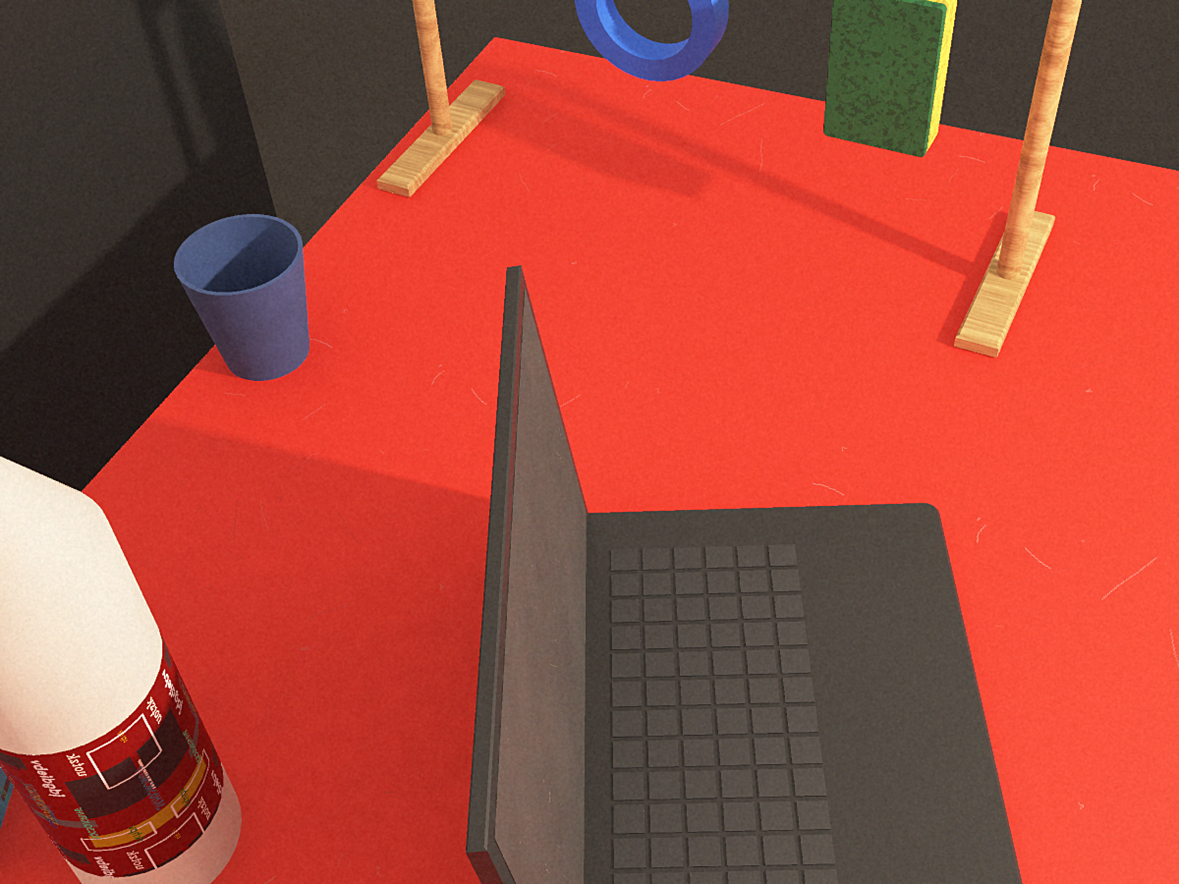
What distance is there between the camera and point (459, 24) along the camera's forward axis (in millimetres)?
2677

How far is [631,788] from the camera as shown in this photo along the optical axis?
28.67 inches

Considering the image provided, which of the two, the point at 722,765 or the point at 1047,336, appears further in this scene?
the point at 1047,336

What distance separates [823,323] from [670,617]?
28.9 centimetres

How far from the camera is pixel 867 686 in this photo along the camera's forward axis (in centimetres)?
76.5

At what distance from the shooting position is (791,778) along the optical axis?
0.73m

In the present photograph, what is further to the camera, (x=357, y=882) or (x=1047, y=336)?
(x=1047, y=336)

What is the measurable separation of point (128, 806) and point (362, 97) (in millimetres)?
2047

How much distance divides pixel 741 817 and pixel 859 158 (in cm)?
60.5

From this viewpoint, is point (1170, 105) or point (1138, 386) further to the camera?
point (1170, 105)

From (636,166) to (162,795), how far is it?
2.177ft

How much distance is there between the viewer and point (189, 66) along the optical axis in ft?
4.58

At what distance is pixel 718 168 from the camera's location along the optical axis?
1123mm

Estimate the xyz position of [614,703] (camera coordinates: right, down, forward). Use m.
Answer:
(0.014, 0.145, 0.764)

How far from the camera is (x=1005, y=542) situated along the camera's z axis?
33.24 inches

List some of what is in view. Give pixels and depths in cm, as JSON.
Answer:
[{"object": "laptop", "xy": [716, 683], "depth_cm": 77.0}]

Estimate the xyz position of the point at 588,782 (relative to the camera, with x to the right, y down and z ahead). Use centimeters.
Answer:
(-0.1, 18.0, 73.3)

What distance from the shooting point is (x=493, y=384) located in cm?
96.3
